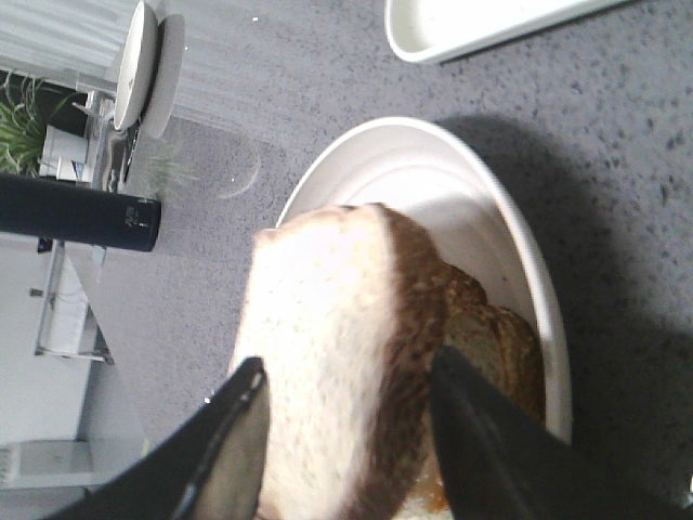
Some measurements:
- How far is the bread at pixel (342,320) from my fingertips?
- The bread at pixel (342,320) is 1.7 inches away.
